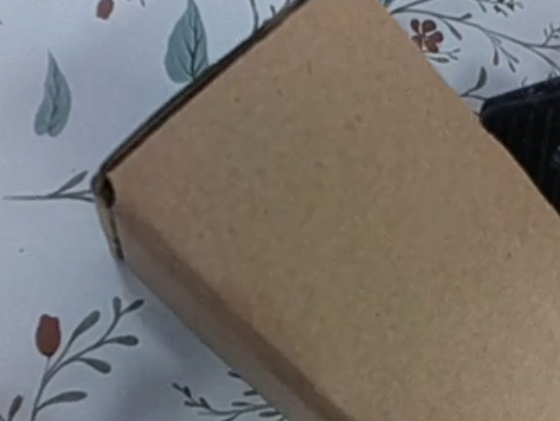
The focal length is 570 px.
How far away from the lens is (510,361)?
0.267ft

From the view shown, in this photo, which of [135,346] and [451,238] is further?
[135,346]

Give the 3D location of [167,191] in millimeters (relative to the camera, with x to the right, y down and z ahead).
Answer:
(-15, -3, 74)

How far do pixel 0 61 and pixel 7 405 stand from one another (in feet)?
0.327

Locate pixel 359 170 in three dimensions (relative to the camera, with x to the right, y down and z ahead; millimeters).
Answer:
(11, -6, 80)

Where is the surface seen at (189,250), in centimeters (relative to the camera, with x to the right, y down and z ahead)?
(-1.2, 0.5, 7.4)

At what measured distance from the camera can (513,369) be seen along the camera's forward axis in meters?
0.081

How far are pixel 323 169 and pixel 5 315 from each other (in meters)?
0.114

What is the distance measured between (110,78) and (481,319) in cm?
13.3

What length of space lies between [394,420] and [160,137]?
5.1 cm

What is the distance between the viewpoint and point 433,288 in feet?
0.262

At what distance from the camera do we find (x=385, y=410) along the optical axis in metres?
0.077

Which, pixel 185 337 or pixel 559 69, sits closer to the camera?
pixel 185 337

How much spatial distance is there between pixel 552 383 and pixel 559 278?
0.057 ft

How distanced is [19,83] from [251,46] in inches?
4.39

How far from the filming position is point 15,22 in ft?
0.535

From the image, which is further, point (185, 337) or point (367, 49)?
point (185, 337)

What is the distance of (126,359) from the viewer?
0.507 ft

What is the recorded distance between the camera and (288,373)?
76mm

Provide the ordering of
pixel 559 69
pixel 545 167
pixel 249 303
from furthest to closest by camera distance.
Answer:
pixel 559 69
pixel 545 167
pixel 249 303

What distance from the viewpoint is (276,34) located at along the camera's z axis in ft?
0.259

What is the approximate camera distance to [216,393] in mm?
159

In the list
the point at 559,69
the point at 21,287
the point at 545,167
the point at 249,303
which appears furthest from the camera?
the point at 559,69
